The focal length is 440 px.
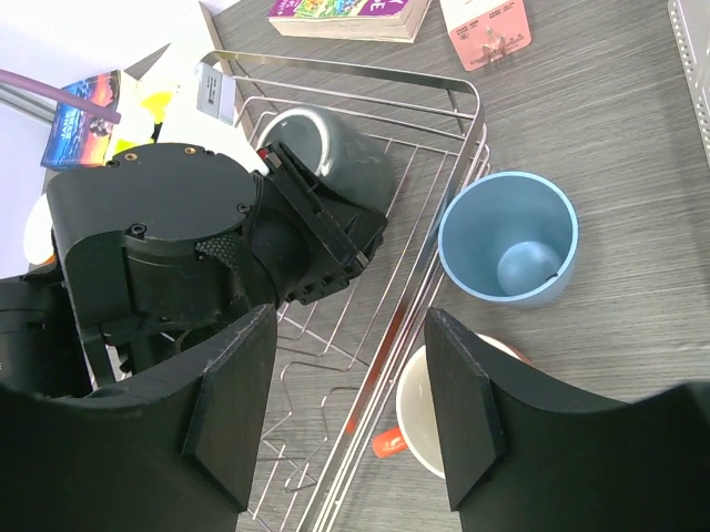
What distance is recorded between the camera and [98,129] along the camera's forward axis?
67.2cm

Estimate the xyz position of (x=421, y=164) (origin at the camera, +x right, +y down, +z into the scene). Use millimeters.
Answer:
(60, -94, 405)

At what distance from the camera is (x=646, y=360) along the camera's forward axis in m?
0.29

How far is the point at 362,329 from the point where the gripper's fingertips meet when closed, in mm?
251

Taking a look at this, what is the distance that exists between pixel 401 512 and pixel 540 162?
0.996 ft

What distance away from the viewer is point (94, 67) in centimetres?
73.6

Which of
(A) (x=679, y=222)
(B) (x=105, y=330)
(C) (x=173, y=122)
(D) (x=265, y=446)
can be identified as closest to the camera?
(B) (x=105, y=330)

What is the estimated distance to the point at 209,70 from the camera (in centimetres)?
25.4

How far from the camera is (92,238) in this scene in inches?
5.29

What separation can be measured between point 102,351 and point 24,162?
835mm

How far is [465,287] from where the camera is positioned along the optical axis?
25.1cm

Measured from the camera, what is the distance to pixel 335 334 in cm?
41.1

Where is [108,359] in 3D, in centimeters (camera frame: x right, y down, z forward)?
(-9.6, 3.6, 16.7)

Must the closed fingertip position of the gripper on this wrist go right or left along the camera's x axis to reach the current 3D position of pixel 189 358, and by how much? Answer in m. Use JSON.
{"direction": "left", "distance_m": 0.034}

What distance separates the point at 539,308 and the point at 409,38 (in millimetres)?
297

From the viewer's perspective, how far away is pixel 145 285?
0.520ft

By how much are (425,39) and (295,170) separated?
263 mm

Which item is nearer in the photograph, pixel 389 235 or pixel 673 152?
pixel 673 152

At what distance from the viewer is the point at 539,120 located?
359 mm

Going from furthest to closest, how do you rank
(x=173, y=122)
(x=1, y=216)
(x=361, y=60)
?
(x=1, y=216)
(x=361, y=60)
(x=173, y=122)

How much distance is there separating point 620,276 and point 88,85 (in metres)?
0.81

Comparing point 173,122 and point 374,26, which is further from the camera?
point 374,26

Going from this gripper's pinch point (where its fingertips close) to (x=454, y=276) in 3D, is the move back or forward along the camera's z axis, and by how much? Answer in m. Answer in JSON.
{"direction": "forward", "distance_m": 0.107}

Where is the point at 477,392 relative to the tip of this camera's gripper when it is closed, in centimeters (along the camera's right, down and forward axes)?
(2.6, 0.7, -6.5)

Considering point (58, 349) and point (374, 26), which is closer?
point (58, 349)

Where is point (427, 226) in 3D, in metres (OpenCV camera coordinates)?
(0.063, -0.035, 0.387)

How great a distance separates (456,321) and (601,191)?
26.4 cm
